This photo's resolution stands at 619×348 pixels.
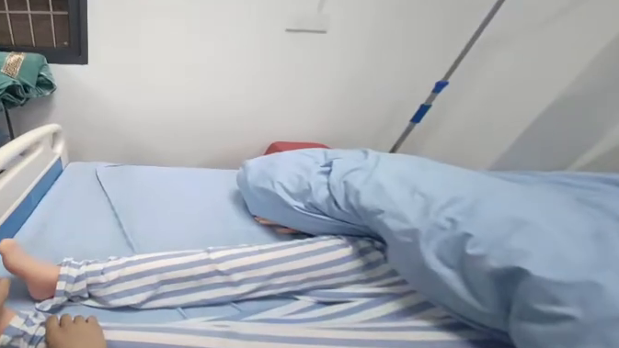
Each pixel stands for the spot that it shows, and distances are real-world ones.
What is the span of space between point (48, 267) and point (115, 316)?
167mm

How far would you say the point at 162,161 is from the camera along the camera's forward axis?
1.557 meters

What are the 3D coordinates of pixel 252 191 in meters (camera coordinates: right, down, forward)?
(-0.133, 0.067, 0.879)

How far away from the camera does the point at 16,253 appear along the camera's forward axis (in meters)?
0.345

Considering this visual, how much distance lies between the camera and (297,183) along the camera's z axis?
0.809 metres

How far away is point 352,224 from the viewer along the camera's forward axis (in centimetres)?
80.3

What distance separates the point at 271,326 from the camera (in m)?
0.532

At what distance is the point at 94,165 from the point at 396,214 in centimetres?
89.2

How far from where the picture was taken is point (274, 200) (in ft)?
2.727

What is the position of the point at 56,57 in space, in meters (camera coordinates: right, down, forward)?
(-0.993, -0.710, 0.921)

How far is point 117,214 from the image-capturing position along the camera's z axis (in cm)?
70.0

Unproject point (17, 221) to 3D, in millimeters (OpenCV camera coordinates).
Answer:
(-648, 179, 492)

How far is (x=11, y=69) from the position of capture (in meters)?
0.679

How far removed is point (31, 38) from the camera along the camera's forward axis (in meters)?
0.939
